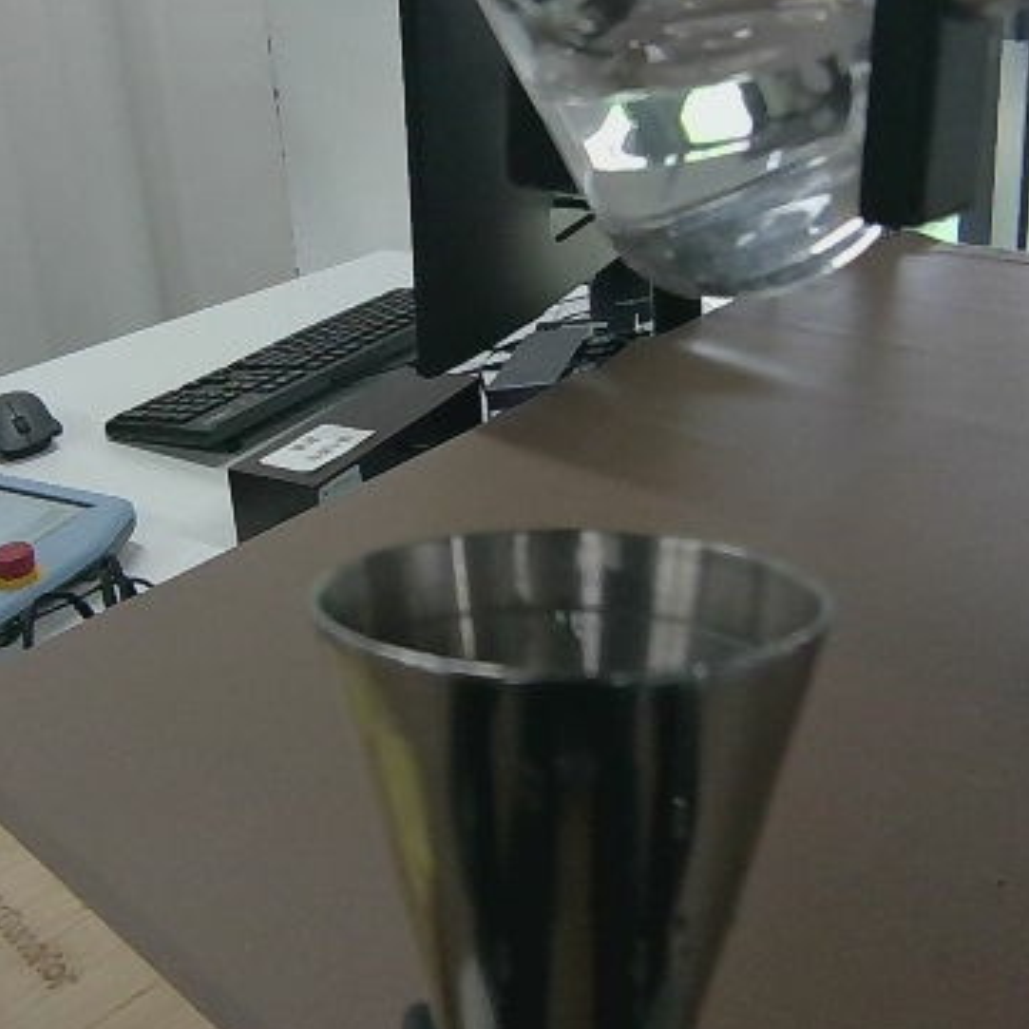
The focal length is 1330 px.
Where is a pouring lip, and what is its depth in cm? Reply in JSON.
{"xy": [796, 642], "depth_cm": 12.4}
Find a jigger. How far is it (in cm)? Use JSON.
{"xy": [574, 699], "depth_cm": 11.3}
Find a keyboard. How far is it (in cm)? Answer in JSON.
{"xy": [212, 414], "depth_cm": 117.5}
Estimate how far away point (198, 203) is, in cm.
250.3
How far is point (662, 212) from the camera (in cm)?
18.6
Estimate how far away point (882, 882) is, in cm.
47.5
